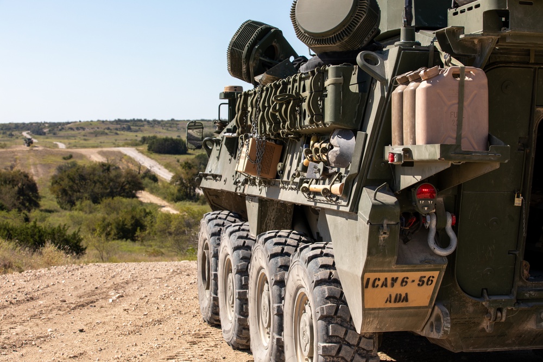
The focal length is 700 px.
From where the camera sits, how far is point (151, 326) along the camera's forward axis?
8.52m

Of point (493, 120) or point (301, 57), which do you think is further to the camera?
point (301, 57)

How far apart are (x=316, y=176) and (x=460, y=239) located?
1.20m

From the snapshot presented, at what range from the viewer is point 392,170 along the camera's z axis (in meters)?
4.55

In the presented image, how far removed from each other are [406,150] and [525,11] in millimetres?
1081

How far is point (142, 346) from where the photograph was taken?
7559 mm

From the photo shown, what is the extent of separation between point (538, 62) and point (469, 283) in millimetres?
1530

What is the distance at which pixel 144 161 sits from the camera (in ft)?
212

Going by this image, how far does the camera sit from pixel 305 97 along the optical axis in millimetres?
5289

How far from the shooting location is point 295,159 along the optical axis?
5957 millimetres

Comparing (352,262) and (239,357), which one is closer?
(352,262)

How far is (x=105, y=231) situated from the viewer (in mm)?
23750

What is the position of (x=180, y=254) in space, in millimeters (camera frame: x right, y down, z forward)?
(-2530, 2039, 19406)

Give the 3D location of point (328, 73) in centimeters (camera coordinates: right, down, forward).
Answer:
(40, -76, 494)

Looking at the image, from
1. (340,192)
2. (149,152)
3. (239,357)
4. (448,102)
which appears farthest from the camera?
(149,152)

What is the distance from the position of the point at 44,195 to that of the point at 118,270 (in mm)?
31770

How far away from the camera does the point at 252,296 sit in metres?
6.79

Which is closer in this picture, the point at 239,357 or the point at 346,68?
the point at 346,68

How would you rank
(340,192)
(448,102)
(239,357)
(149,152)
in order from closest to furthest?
(448,102) → (340,192) → (239,357) → (149,152)

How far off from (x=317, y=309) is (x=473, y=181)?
53.8 inches

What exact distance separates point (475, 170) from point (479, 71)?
22.9 inches

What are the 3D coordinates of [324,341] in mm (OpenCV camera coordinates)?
(366, 1096, 4773)

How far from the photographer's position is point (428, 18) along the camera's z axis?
5.50 metres
